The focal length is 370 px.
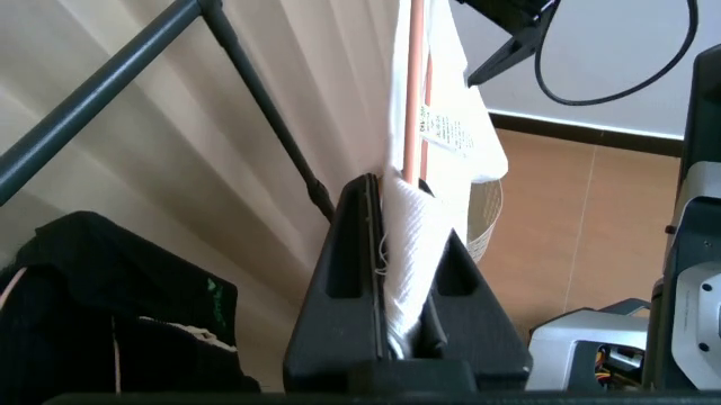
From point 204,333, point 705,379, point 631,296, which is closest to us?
point 705,379

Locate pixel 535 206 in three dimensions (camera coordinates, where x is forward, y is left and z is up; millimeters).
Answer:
(1375, -679, -18)

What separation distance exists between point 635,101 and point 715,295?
117.0 centimetres

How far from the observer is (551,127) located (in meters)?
1.46

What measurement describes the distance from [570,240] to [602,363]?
1.472 feet

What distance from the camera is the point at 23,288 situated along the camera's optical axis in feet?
1.09

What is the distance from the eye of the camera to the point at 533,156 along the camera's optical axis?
1.49 meters

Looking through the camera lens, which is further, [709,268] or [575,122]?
[575,122]

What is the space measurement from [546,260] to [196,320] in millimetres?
1160

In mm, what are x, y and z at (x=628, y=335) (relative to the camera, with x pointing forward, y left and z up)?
(896, -678, -336)

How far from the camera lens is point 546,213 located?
4.417ft

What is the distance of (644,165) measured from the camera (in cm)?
133.9

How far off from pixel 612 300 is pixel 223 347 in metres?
1.16

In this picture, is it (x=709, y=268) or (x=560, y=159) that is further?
(x=560, y=159)

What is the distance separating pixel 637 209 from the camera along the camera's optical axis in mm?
1259

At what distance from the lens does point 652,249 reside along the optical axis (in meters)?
1.17

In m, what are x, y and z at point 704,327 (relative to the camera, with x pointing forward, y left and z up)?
(0.347, -0.336, -0.123)

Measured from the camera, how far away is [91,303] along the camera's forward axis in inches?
14.67

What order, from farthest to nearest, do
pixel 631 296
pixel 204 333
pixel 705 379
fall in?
pixel 631 296 → pixel 204 333 → pixel 705 379

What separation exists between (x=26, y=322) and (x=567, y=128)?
1.64m

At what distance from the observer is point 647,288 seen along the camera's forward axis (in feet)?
3.66

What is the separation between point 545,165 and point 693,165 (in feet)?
3.61

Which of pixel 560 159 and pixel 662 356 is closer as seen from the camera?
pixel 662 356
